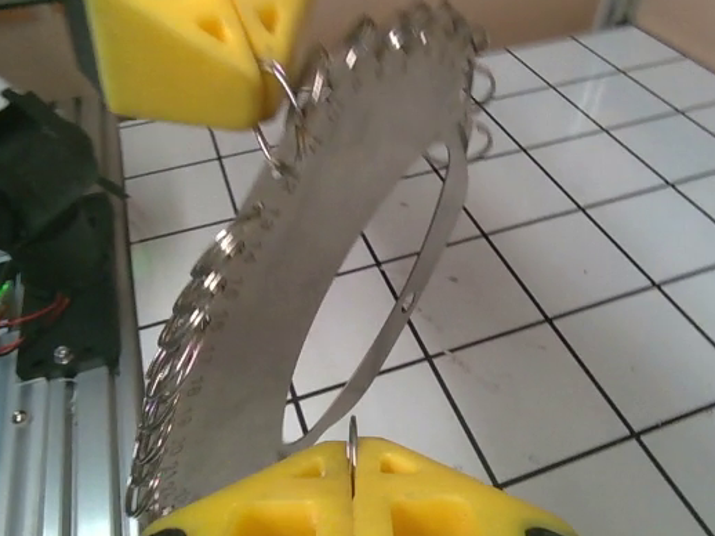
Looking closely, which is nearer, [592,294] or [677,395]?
[677,395]

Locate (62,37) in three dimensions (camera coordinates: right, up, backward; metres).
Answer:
(-0.336, 0.262, -0.606)

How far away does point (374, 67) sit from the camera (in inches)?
4.58

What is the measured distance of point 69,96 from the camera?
0.65 m

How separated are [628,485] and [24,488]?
372 millimetres

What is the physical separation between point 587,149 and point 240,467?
0.53 meters

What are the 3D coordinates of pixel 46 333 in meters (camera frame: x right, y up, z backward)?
(-0.234, -0.049, -0.399)

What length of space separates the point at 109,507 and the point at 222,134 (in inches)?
15.72

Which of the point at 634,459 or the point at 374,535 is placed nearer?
the point at 374,535

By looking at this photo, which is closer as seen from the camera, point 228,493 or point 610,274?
point 228,493

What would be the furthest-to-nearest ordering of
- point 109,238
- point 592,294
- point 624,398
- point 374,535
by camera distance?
1. point 109,238
2. point 592,294
3. point 624,398
4. point 374,535

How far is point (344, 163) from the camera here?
0.412 ft

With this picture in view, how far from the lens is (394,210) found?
50.6cm

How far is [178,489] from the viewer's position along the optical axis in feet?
0.44

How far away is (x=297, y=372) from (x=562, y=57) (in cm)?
56.4

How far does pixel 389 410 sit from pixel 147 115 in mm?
289

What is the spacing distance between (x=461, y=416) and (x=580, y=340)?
0.372ft

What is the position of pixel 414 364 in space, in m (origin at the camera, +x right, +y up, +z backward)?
(0.041, -0.069, -0.392)

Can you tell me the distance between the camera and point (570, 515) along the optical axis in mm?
321

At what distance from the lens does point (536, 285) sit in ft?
1.46

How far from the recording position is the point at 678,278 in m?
0.45

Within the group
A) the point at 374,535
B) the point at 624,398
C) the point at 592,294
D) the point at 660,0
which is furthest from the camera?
the point at 660,0

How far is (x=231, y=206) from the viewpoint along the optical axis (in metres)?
0.51
